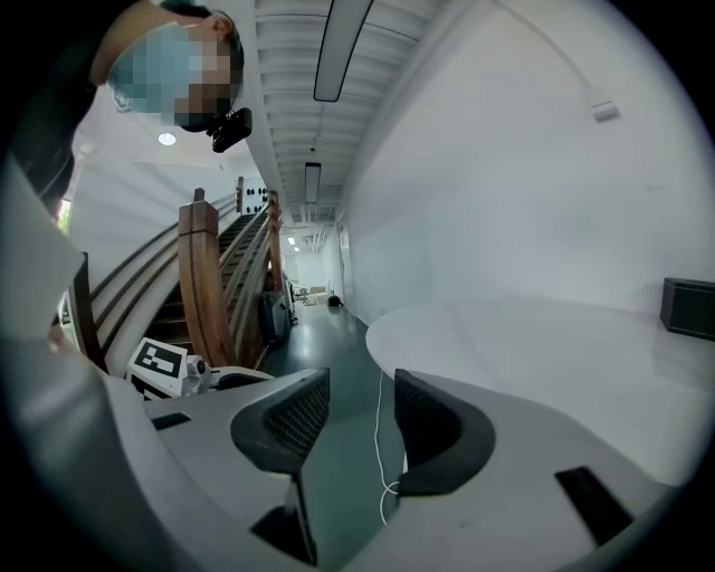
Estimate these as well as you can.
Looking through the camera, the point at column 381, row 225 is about 1.650 meters away.
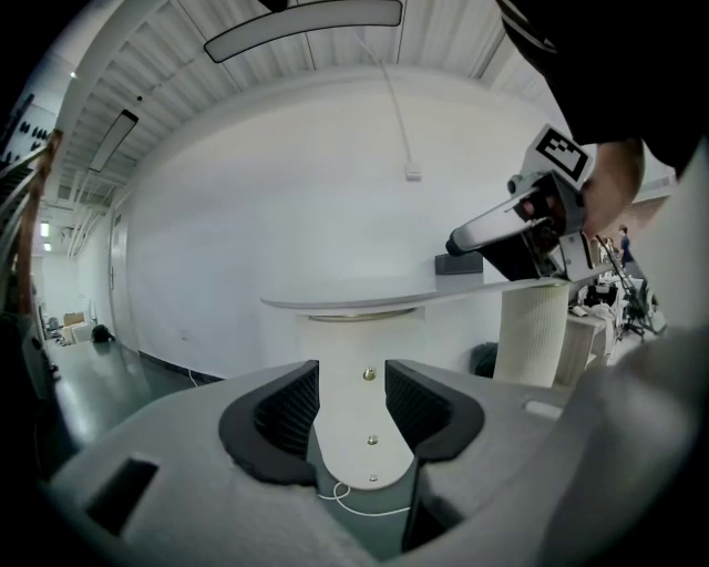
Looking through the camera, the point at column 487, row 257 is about 0.160 meters away.
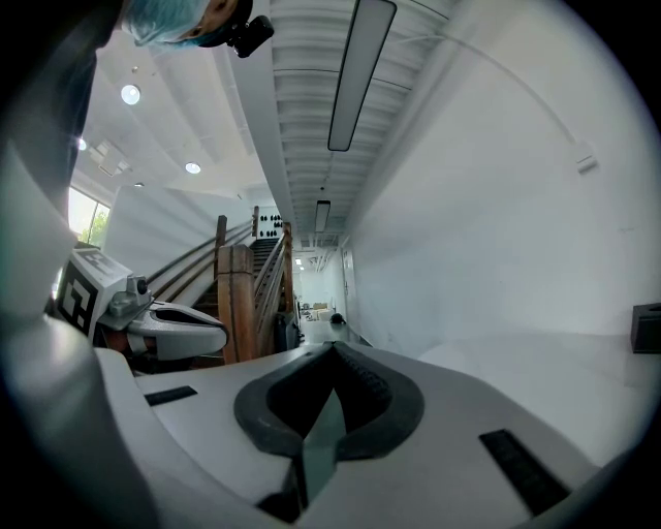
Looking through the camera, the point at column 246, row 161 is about 3.675 meters away.
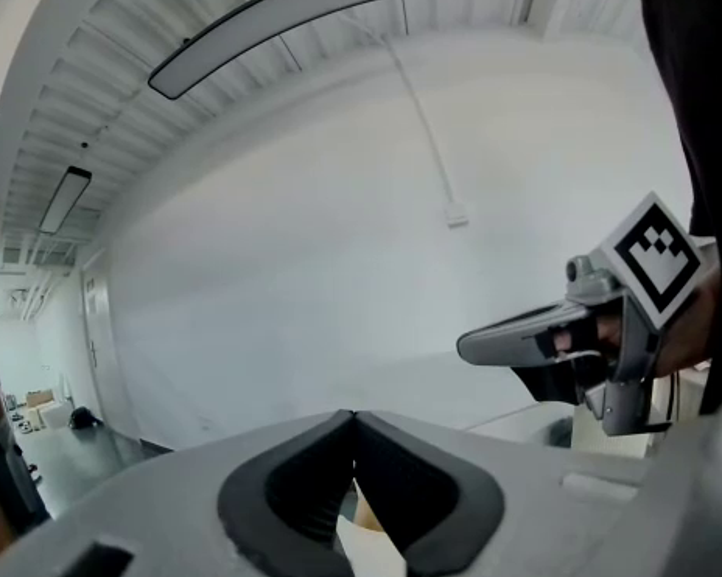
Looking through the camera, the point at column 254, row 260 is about 1.236 meters away.
